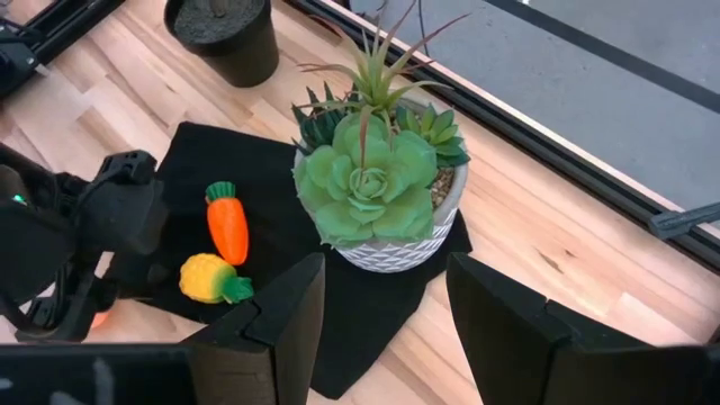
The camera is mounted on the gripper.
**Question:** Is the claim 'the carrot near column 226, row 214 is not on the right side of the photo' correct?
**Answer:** yes

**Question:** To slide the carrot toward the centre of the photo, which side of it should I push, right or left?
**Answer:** left

